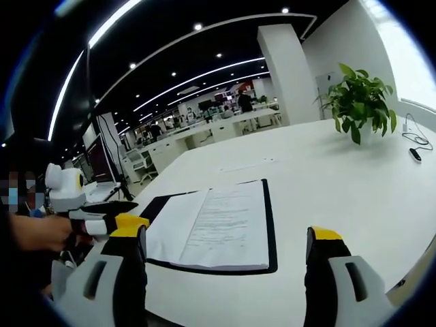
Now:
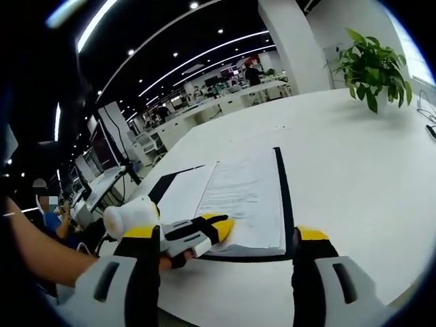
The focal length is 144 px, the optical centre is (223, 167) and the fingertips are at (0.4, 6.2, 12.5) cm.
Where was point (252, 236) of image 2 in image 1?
[241, 255]
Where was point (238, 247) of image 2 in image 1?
[228, 264]
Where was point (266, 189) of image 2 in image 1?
[253, 216]
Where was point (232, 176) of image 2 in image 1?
[223, 203]
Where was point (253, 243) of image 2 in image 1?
[241, 260]
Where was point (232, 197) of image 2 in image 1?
[223, 222]
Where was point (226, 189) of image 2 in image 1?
[218, 215]
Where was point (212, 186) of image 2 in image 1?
[205, 211]
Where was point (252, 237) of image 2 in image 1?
[241, 255]
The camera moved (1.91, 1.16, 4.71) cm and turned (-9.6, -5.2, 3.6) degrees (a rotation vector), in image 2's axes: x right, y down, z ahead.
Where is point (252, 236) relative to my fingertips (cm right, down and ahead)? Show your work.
Match in image 1: (241, 255)
Lens distortion: too large to triangulate
Estimated depth: about 20.3 cm
Right of the camera: about 4.6 cm
Down from the camera: about 10.8 cm
Offset = (right, down, depth) - fingertips = (4.6, 10.8, 20.3) - (0.4, 6.2, 12.5) = (4.2, 4.6, 7.8) cm
Is that point where the fingertips would close? no
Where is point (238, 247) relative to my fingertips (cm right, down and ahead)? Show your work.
Match in image 1: (228, 264)
Lens distortion: too large to triangulate
Estimated depth: about 19.6 cm
Right of the camera: about 2.3 cm
Down from the camera: about 12.3 cm
Offset = (right, down, depth) - fingertips = (2.3, 12.3, 19.6) - (0.4, 6.2, 12.5) = (1.9, 6.1, 7.1) cm
Is that point where the fingertips would close? no
